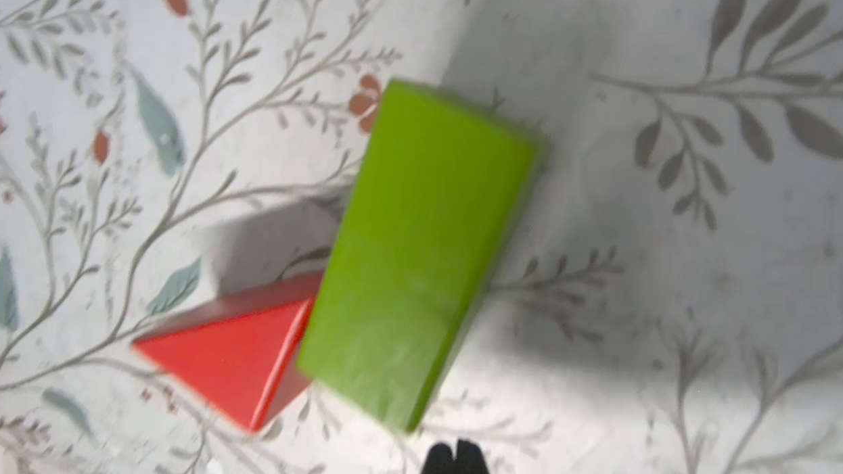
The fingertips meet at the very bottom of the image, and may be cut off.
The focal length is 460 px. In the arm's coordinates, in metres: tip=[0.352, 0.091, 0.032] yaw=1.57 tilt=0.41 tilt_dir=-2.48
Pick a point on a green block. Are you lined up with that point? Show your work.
Green block: at (450, 164)
Spot straight below the gripper: (487, 405)
Error right in the picture ~ -0.001 m
Error up in the picture ~ 0.060 m
Picture right, in the arm's axes = (cos(yaw), sin(yaw)) = (cos(1.57), sin(1.57)) = (0.001, 1.000)
Picture up, in the arm's axes = (-sin(yaw), cos(yaw)) = (-1.000, 0.001)
Move = error right * picture right + error up * picture up = -0.001 * (0.001, 1.000) + 0.060 * (-1.000, 0.001) = (-0.060, -0.001) m
Target = tip + move = (0.352, 0.091) + (-0.060, -0.001) = (0.292, 0.090) m
Distance to move = sqrt((-0.060)**2 + (-0.001)**2) = 0.060 m
Lined up (within 0.02 m)? 0.060 >= 0.02, so no
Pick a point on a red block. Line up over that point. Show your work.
Red block: at (229, 347)
Spot straight below the gripper: (487, 405)
Error right in the picture ~ -0.054 m
Error up in the picture ~ 0.020 m
Picture right, in the arm's axes = (cos(yaw), sin(yaw)) = (cos(1.57), sin(1.57)) = (0.001, 1.000)
Picture up, in the arm's axes = (-sin(yaw), cos(yaw)) = (-1.000, 0.001)
Move = error right * picture right + error up * picture up = -0.054 * (0.001, 1.000) + 0.020 * (-1.000, 0.001) = (-0.020, -0.054) m
Target = tip + move = (0.352, 0.091) + (-0.020, -0.054) = (0.332, 0.037) m
Distance to move = sqrt((-0.020)**2 + (-0.054)**2) = 0.058 m
Lined up already (within 0.02 m)? 0.058 >= 0.02, so no
